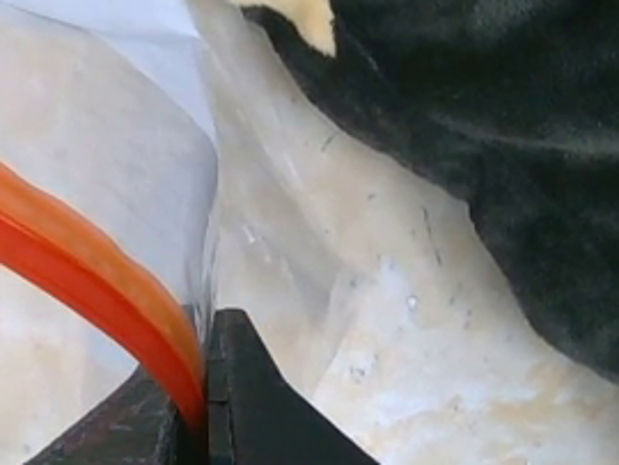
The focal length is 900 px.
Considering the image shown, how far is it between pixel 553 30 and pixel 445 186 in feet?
0.267

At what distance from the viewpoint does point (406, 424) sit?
361 mm

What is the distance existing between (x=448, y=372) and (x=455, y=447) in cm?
3.0

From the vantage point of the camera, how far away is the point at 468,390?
1.215 ft

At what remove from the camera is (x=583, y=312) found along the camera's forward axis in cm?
31.4

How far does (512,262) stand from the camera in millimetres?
323

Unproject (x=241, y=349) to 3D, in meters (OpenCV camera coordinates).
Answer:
(-0.010, 0.016, 0.124)

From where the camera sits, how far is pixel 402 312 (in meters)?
0.363

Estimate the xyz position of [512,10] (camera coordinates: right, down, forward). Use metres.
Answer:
(0.058, -0.064, 0.264)

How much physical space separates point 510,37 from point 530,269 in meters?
0.087

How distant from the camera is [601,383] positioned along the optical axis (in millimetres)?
389

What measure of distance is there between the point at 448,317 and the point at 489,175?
80mm

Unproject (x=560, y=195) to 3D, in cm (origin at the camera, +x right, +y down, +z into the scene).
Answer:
(8.1, -1.2, 29.9)

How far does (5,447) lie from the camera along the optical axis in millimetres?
313

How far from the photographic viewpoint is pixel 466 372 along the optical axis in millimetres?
370

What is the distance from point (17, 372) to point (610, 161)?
211 millimetres

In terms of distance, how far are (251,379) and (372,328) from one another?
0.822 feet

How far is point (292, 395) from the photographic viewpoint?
0.106 metres
